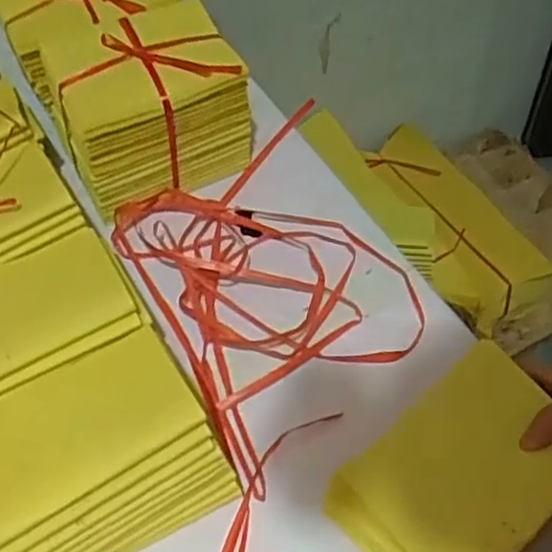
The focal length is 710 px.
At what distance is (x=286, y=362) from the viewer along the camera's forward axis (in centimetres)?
61.3

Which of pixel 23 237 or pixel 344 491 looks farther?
pixel 23 237

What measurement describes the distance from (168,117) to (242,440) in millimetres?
294

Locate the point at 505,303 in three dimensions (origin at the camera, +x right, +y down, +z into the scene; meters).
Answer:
(0.470, 0.057, 1.437)

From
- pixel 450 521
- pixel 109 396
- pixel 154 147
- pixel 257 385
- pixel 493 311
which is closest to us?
pixel 450 521

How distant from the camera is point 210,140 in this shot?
0.698 meters

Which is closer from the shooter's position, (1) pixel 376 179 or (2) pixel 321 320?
(2) pixel 321 320

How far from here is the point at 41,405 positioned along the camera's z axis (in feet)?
1.702

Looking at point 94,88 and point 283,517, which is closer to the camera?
point 283,517

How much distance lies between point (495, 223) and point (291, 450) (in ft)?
3.777

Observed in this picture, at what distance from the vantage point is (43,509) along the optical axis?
460 millimetres

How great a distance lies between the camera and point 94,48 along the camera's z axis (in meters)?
0.671

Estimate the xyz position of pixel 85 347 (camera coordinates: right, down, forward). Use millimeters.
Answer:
(-142, 54, 540)

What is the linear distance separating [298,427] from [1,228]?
11.57 inches

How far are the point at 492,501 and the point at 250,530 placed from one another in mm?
186

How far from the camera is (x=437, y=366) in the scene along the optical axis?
0.588 m

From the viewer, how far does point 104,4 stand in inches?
27.64

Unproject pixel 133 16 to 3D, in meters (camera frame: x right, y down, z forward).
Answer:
(-0.133, -0.243, 0.677)

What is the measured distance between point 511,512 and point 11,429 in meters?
0.342

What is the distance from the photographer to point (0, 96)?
2.429 ft

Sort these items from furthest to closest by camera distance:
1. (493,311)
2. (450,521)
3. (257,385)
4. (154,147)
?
1. (493,311)
2. (154,147)
3. (257,385)
4. (450,521)

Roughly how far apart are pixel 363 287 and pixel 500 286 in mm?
822

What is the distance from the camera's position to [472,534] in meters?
0.436
